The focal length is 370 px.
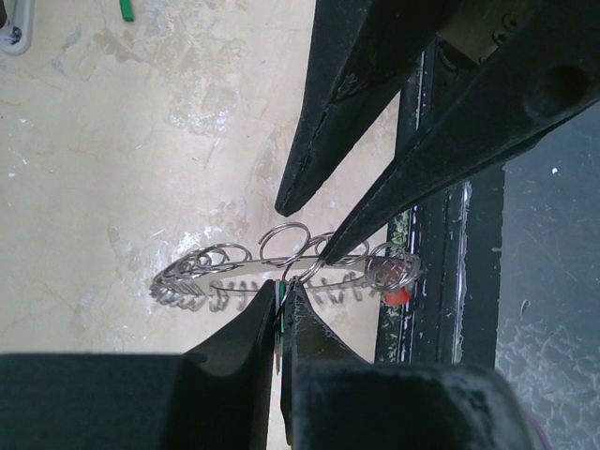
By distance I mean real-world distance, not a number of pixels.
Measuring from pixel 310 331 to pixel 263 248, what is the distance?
35.7cm

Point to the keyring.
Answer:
(202, 264)

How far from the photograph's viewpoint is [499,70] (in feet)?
0.202

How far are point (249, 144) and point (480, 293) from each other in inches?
13.37

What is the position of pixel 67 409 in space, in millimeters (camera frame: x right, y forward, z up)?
(-19, 30, -15)

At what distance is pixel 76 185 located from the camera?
0.449 metres

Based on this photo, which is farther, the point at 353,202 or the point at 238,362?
the point at 353,202

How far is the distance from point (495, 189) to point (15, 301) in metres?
0.599

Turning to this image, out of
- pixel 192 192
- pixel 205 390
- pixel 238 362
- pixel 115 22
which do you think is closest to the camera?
pixel 205 390

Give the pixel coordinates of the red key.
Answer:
[396, 295]

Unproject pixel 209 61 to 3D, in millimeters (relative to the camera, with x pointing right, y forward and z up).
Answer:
(-127, 483, 222)

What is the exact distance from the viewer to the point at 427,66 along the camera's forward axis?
1.612ft

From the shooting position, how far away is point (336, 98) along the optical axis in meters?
0.089

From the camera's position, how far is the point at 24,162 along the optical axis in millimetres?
452

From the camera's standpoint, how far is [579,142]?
47.5cm

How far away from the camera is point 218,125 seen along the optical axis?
46.9cm

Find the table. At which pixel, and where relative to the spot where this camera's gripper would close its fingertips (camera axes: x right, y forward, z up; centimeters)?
[141, 141], offset (-20.0, 31.3, 13.6)

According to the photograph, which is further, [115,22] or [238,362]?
[115,22]

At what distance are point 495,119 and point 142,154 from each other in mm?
466

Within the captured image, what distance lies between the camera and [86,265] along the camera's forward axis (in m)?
0.434
